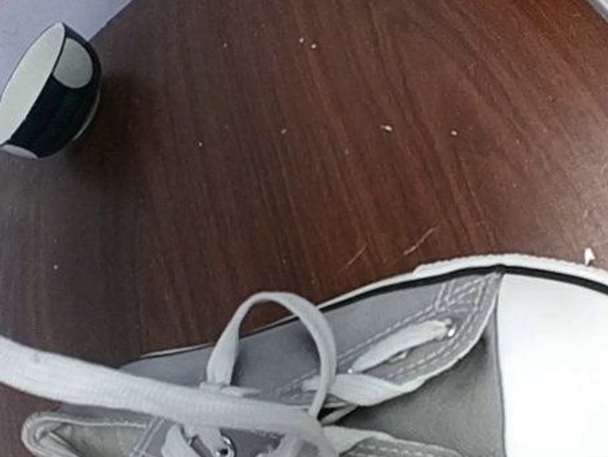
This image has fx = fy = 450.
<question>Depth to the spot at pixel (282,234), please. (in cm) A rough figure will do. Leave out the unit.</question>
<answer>22</answer>
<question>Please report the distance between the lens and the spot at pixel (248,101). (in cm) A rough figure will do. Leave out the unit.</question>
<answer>26</answer>
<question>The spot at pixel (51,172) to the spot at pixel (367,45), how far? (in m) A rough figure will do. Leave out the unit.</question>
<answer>0.30</answer>
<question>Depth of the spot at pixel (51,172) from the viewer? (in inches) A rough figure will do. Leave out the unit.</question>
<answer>14</answer>
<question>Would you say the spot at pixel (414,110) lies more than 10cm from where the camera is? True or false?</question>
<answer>true</answer>
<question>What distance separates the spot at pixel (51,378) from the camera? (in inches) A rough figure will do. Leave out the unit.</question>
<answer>4</answer>
